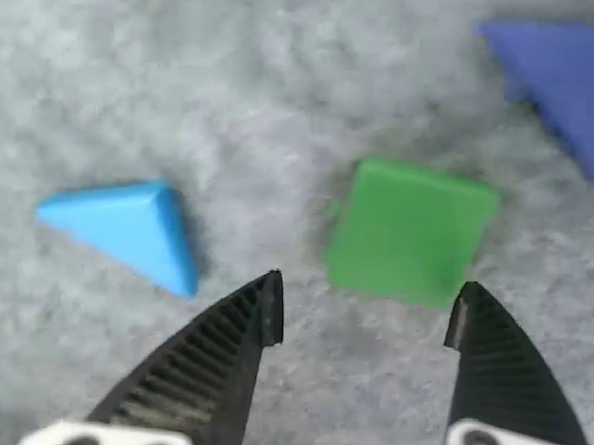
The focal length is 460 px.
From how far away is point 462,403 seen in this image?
0.278 feet

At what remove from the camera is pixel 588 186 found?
118 millimetres

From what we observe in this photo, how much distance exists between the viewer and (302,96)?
11.2cm

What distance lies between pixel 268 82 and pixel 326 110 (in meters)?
0.015

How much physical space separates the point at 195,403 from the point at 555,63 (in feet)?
0.327

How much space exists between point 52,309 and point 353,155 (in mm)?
105

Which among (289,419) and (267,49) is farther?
(289,419)

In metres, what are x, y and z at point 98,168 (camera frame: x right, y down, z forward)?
(-0.053, -0.014, 0.124)

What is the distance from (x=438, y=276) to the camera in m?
0.122

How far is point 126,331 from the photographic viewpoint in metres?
0.149

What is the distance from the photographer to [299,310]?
14.1 cm

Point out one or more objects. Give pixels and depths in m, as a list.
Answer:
- green square (410, 232): 0.117 m
- light blue triangle (128, 232): 0.121 m
- dark blue triangle (575, 79): 0.099 m

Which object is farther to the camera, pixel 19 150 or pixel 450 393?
pixel 450 393

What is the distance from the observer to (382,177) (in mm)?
111

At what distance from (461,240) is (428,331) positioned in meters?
0.038

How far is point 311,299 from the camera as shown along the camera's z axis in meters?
0.139

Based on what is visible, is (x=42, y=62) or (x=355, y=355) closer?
(x=42, y=62)

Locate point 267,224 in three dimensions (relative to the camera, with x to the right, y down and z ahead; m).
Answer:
(-0.008, 0.000, 0.128)
